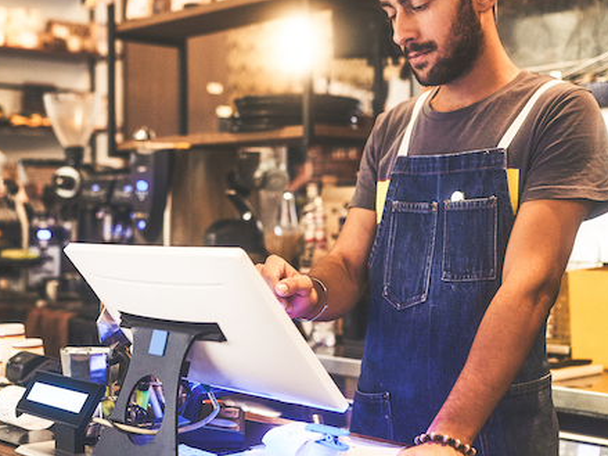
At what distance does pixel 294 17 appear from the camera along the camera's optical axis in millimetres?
3408

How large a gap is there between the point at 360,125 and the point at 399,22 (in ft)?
4.76

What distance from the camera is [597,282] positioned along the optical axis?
2351 millimetres

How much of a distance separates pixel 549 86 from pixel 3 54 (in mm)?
5699

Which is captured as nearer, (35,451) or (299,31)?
(35,451)

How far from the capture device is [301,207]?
3.33 metres

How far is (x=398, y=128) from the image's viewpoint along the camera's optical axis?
6.12 ft

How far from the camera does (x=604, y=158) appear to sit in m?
1.52

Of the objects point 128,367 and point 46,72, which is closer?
point 128,367

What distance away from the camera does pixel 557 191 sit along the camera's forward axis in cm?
150

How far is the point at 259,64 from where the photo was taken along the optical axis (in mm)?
3622

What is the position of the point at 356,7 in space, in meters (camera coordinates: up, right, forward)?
(0.73, 0.17, 3.08)

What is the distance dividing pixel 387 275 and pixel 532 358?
12.2 inches

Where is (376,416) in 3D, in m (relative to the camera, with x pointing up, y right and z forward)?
(-0.35, 0.13, 1.74)

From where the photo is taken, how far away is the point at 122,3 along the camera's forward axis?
11.8 ft

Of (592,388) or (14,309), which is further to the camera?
(14,309)

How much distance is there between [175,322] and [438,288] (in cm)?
65

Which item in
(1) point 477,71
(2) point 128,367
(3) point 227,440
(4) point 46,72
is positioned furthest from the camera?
(4) point 46,72

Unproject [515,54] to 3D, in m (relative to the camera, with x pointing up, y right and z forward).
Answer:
(0.52, 0.63, 2.81)

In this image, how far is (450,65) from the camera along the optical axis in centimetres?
165

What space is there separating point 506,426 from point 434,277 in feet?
0.93

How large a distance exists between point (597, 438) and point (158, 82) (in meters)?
2.47

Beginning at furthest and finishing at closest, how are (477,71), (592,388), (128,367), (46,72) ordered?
(46,72) > (592,388) > (477,71) > (128,367)
